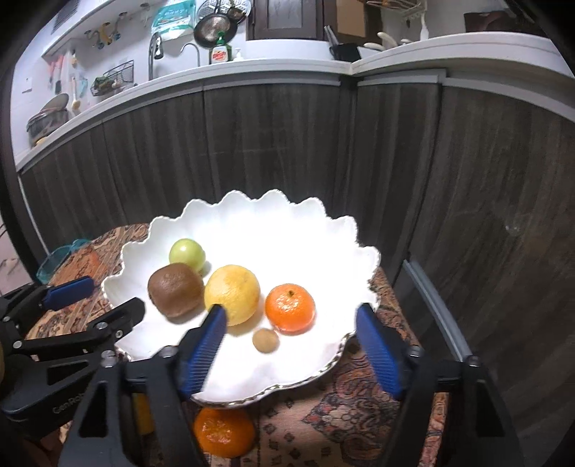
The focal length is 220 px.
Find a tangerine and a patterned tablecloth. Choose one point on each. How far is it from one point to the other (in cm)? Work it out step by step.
Tangerine: at (290, 307), depth ≈ 18.8 cm
Patterned tablecloth: at (323, 424), depth ≈ 13.3 cm
Gap in the image plane ≈ 9.2 cm
Depth gap = 18.8 − 13.3 = 5.5 cm
Total distance = √(gap in the image plane² + depth gap²) = √(9.2² + 5.5²) = 10.7 cm
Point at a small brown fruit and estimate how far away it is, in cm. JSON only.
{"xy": [265, 340], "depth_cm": 18.9}
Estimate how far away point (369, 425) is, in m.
0.127
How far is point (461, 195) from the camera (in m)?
0.228
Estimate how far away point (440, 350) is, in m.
0.272
